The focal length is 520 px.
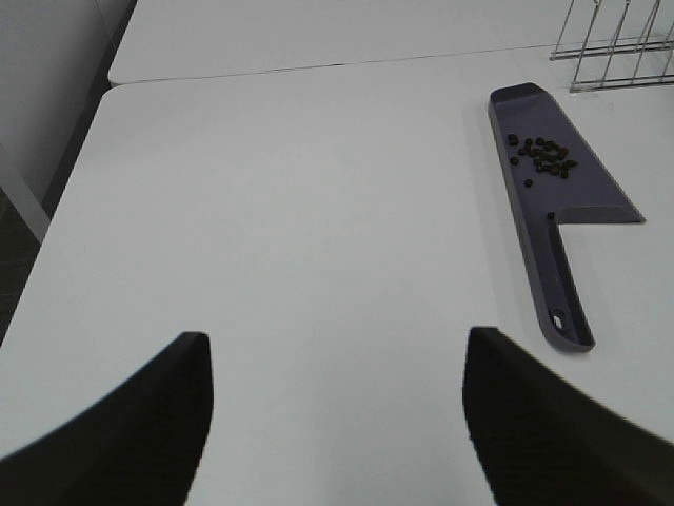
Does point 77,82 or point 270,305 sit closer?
point 270,305

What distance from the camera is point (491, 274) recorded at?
1.466ft

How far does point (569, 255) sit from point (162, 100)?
18.83 inches

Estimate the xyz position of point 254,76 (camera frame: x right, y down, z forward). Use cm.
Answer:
(-10.1, -19.2, 65.3)

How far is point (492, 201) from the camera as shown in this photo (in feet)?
1.65

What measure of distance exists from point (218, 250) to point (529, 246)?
0.895 ft

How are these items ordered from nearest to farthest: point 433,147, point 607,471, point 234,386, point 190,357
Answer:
point 607,471 → point 190,357 → point 234,386 → point 433,147

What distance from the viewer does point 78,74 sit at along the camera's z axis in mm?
693

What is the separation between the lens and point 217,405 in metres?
0.38

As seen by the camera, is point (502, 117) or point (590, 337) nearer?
point (590, 337)

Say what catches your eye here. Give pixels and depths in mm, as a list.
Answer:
- dustpan (548,212): 480 mm

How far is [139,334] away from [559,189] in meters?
0.40

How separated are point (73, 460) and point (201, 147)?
0.53 meters

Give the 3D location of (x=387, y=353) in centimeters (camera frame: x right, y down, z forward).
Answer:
(4.0, 9.5, 40.1)

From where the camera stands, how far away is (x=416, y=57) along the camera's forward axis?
26.39 inches

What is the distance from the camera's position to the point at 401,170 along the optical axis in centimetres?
53.6

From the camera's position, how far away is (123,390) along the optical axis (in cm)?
9.0

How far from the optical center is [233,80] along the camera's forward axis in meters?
0.65
